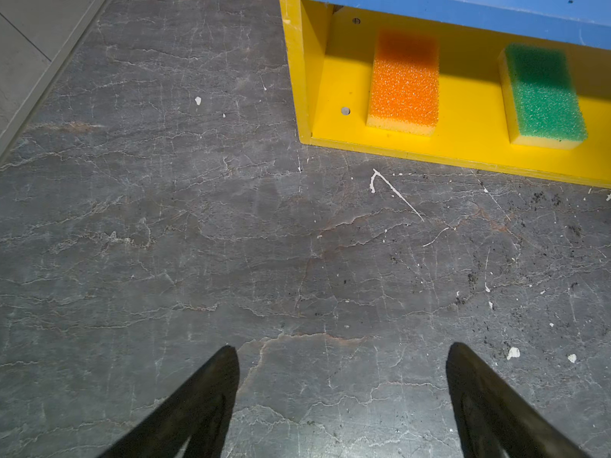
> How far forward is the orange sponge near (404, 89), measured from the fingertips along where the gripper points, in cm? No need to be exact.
Approximately 22 centimetres.
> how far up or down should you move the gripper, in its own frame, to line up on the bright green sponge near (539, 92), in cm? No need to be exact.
You'd move 8 centimetres up.
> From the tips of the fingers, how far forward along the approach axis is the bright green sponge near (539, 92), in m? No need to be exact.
I'd say 0.23 metres.
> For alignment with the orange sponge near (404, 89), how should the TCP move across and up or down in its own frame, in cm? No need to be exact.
Move 6 centimetres right and 8 centimetres up.
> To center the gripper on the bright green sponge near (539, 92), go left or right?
Easy: right.
